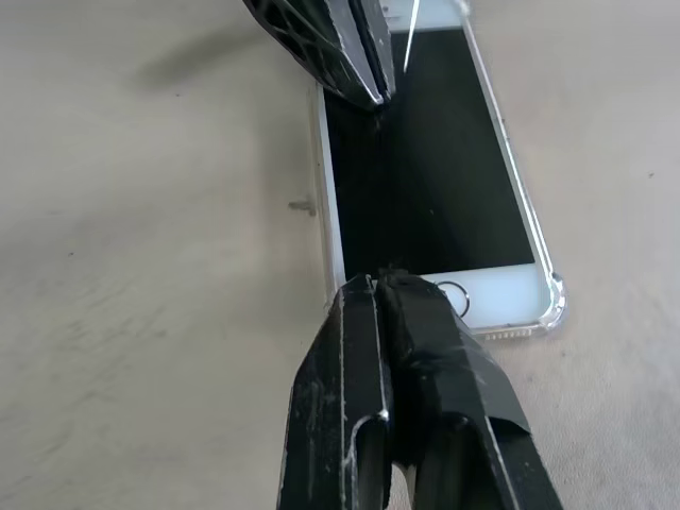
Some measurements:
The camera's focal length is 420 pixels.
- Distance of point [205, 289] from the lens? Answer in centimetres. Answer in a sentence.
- The depth of point [205, 289] is 11.6 cm.
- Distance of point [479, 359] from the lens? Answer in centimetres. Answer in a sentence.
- The depth of point [479, 359] is 6.3 cm.
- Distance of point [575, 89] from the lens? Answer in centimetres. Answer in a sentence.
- The depth of point [575, 89] is 14.6 cm.
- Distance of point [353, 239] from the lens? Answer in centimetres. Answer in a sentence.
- The depth of point [353, 239] is 11.0 cm.
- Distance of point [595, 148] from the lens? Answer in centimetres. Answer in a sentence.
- The depth of point [595, 148] is 13.6 cm.
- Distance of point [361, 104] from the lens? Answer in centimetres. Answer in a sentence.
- The depth of point [361, 104] is 12.4 cm.
